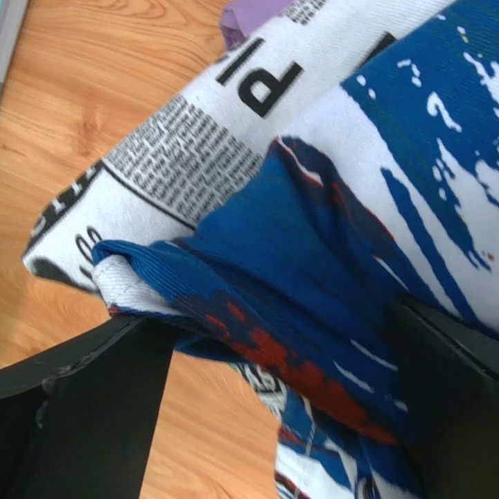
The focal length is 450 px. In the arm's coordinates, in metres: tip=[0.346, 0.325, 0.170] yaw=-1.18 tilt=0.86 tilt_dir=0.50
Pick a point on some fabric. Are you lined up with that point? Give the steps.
Fabric: at (495, 182)
Spot straight below the gripper: (280, 299)
Gap right in the picture ≈ 0.063 m
Gap up in the picture ≈ 0.036 m
Picture right, in the arm's axes = (cos(yaw), sin(yaw)) = (cos(-1.18), sin(-1.18)) = (0.381, -0.925)
Picture up, in the arm's axes = (-sin(yaw), cos(yaw)) = (0.925, 0.381)
Move = gap right × picture right + gap up × picture up = 0.063 × (0.381, -0.925) + 0.036 × (0.925, 0.381) = (0.057, -0.045) m
Target = tip + move = (0.346, 0.325) + (0.057, -0.045) = (0.403, 0.280) m
Distance to move = √(0.057² + (-0.045)²) = 0.073 m
Lined up (within 0.02 m)? 0.073 ≥ 0.02, so no
